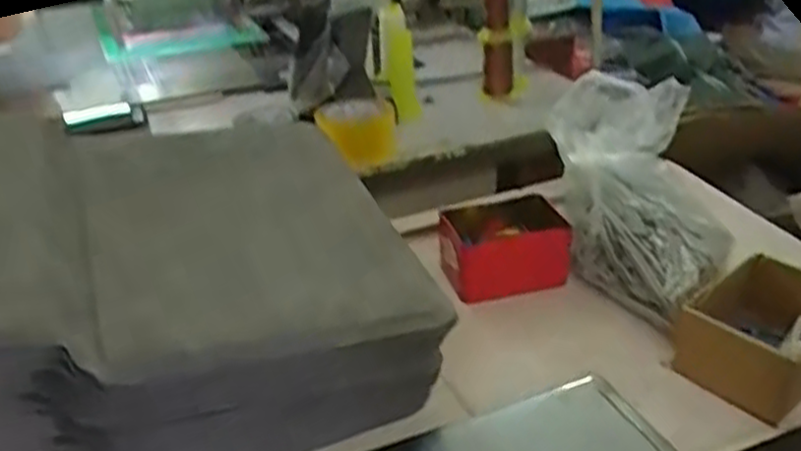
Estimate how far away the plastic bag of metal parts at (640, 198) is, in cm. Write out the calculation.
Edge pixels: (595, 70), (667, 327)
True size ≈ 25.8 cm
Apparent size = √((667 − 595)² + (327 − 70)²) = 267 px
Focal length ≈ 760 px
Distance from the camera = focal length × true size / apparent size = 760 × 25.8 / 267 = 73.4 cm
